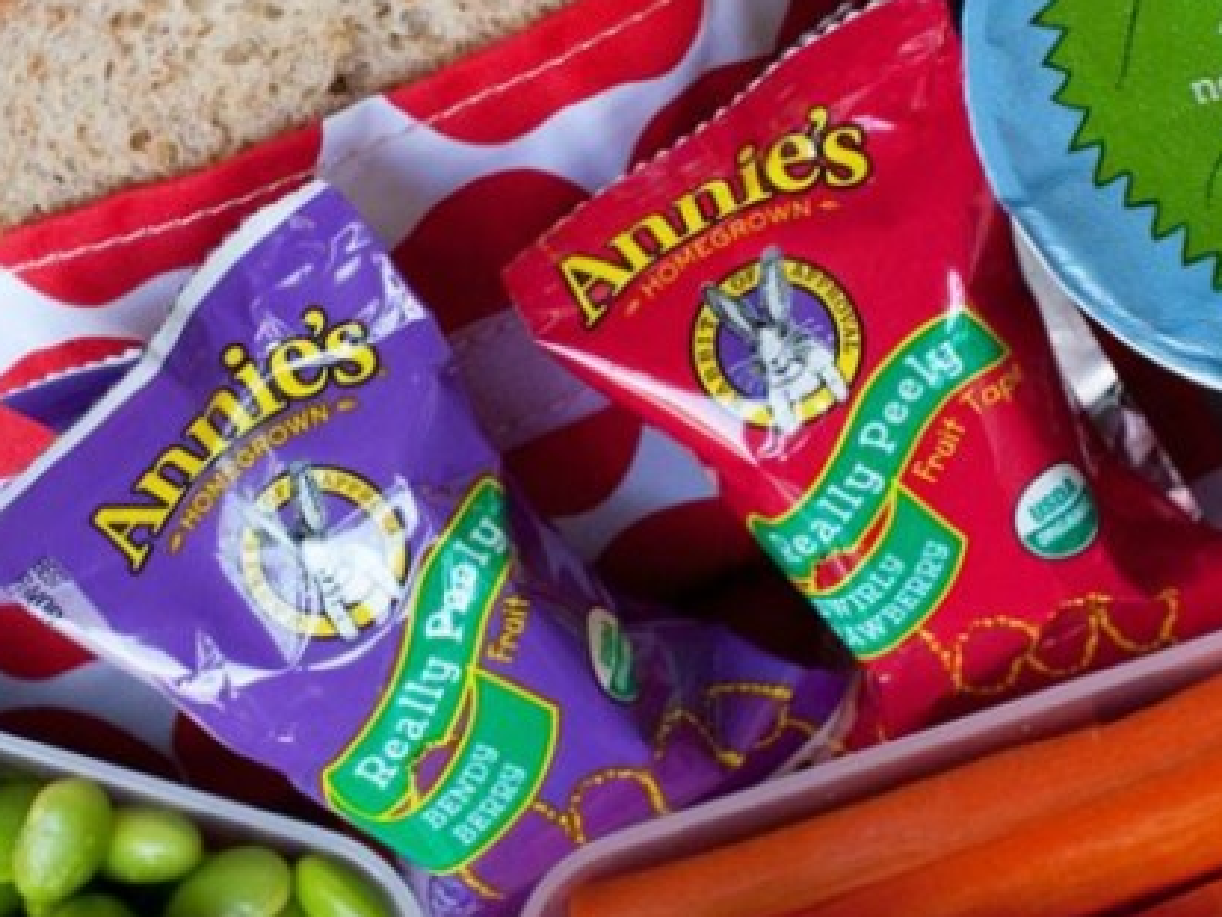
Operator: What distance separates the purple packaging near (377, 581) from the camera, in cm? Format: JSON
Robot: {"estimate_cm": 47.5}
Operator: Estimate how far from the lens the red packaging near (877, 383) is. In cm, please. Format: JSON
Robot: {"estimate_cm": 48.4}
